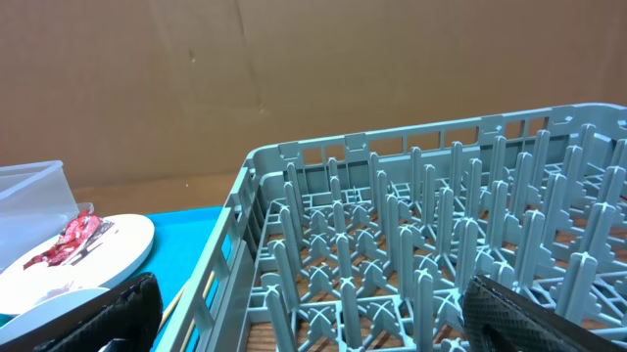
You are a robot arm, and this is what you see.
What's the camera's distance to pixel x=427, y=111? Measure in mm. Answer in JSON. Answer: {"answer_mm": 570}
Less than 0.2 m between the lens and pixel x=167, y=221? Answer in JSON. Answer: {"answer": false}
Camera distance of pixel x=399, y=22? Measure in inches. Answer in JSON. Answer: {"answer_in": 20.0}
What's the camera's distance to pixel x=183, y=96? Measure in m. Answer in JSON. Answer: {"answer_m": 0.595}
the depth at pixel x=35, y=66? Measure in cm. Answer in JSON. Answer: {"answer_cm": 59.4}
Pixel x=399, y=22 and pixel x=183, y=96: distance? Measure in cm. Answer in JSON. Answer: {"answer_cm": 40.3}
